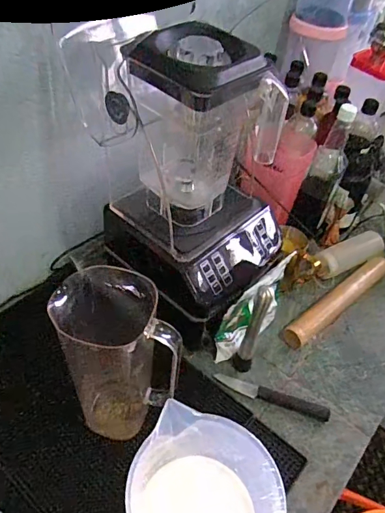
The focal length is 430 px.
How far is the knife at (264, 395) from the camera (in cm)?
68.8
